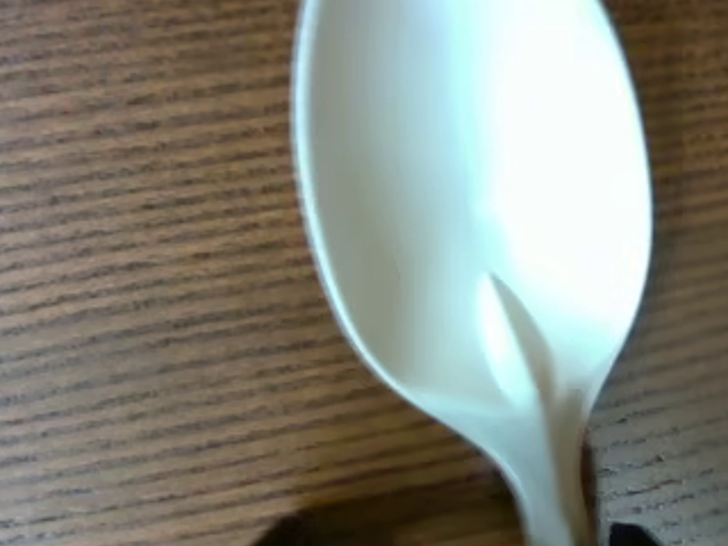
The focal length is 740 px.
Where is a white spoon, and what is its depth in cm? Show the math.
Pixel: (476, 183)
Opposite edges: (326, 288), (640, 288)
Size in the image = 640 - 326 = 314 px
Actual size: about 3.8 cm
Depth = focal length * actual size / size in the image = 740 * 3.8 / 314 = 9.0 cm
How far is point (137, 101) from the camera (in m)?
0.08
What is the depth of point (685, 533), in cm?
10.6
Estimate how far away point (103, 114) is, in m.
0.08
